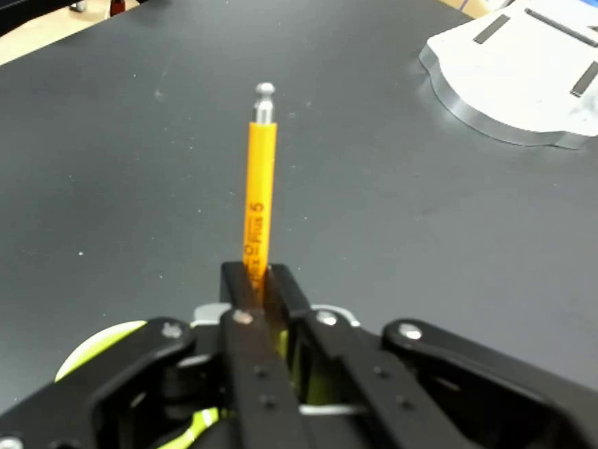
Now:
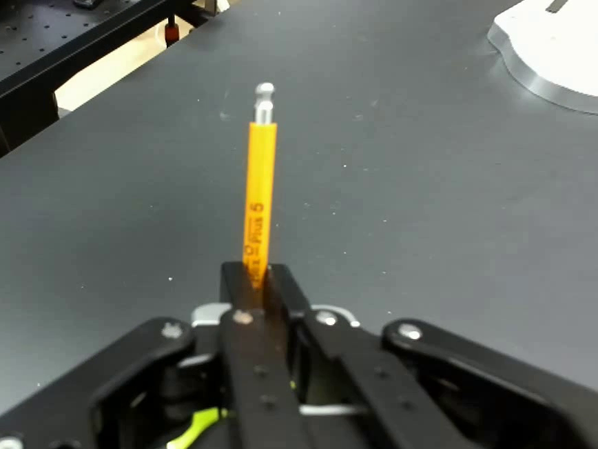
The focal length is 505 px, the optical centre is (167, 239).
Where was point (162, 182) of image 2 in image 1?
[87, 153]
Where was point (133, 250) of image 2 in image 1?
[46, 220]
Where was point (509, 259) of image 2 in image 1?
[417, 269]
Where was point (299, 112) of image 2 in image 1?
[236, 102]
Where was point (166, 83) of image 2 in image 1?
[103, 53]
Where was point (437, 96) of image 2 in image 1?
[369, 106]
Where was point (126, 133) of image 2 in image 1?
[54, 98]
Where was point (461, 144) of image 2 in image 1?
[385, 154]
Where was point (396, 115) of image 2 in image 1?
[329, 118]
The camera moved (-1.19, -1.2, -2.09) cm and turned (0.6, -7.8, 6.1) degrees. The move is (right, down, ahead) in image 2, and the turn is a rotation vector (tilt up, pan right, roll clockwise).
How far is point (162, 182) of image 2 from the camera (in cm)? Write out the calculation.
Match in image 1: (87, 153)
Lens distortion: small
Without the rotation = (87, 153) rotated by (-0.6, 7.8, -6.1) degrees = (148, 165)
Shift in y = 165 - 182 = -17 px
Pixels from centre = 165 - 239 = -74 px
Depth = (focal length * move down - pixels from centre * move ahead) / shift = (505 * (-1.2) - (-74) * (-2.09)) / (-17) = (-606 - 154.66) / (-17) = -760.66 / (-17) = 44.7 cm
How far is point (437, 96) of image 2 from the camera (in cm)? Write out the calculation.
Match in image 1: (369, 106)
Lens distortion: small
Without the rotation = (369, 106) rotated by (-0.6, 7.8, -6.1) degrees = (436, 77)
Shift in y = 77 - 96 = -19 px
Pixels from centre = 77 - 239 = -162 px
Depth = (focal length * move down - pixels from centre * move ahead) / shift = (505 * (-1.2) - (-162) * (-2.09)) / (-19) = (-606 - 338.58) / (-19) = -944.58 / (-19) = 49.7 cm
